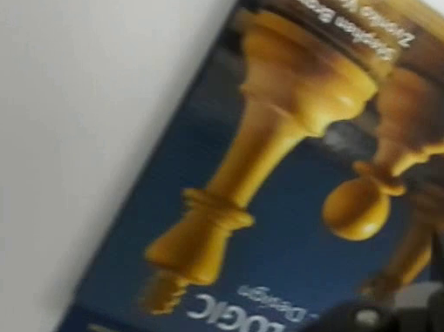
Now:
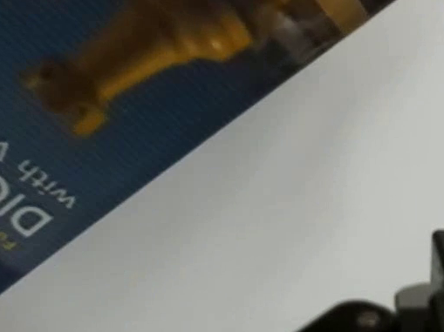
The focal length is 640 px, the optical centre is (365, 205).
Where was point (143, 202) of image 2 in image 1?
out of view
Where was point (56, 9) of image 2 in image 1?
[373, 245]
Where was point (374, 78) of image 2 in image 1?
out of view
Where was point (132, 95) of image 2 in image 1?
[420, 275]
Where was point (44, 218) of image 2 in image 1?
out of view
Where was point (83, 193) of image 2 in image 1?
out of view
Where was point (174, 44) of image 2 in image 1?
hidden
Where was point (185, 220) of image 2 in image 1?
out of view
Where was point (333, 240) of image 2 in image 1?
out of view
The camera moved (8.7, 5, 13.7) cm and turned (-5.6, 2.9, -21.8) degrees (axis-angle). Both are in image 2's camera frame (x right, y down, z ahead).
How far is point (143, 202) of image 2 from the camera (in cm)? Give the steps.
In image 1: out of view, so can't triangulate
Depth by eye ≈ 30.8 cm
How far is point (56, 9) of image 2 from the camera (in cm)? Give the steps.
In image 1: (373, 245)
Lens distortion: small
Corrected for the turn = (373, 245) rotated by (5.6, -2.9, 21.8) degrees = (338, 178)
Disparity in x = 338 − 56 = 282 px
Pixels from centre = 338 − 365 = -27 px
Depth = (focal length × move right − pixels from centre × move ahead) / disparity = (640 × 8.7 − (-27) × 13.7) / 282 = (5568 − (-369.9)) / 282 = 5937.9 / 282 = 21.1 cm
